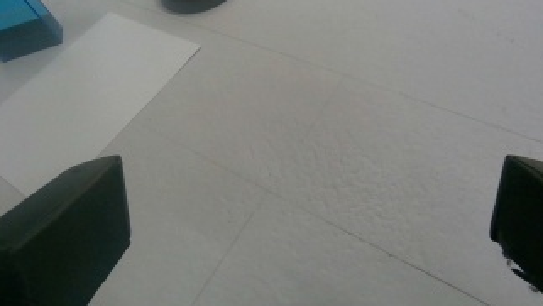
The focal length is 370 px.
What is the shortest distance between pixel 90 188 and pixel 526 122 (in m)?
0.21

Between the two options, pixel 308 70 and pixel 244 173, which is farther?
pixel 308 70

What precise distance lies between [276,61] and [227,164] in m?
0.08

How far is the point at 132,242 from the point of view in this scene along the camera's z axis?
0.20 m

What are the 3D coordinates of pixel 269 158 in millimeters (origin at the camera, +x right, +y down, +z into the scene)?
(-1, 3, 210)

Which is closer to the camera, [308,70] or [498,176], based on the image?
[498,176]

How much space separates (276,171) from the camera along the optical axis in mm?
205

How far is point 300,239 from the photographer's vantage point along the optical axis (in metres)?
0.18

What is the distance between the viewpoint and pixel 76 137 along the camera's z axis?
241 millimetres

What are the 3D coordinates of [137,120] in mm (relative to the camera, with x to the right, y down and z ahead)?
(-87, -21, 240)

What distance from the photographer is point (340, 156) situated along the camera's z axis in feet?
0.67

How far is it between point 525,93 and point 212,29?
21.1 centimetres

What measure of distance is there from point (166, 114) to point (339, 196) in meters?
0.12

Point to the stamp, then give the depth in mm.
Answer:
(4, 14), 264 mm

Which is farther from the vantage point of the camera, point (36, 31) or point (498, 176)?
point (36, 31)

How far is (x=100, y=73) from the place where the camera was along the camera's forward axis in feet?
0.88

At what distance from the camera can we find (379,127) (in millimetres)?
210

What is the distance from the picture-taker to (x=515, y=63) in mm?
218
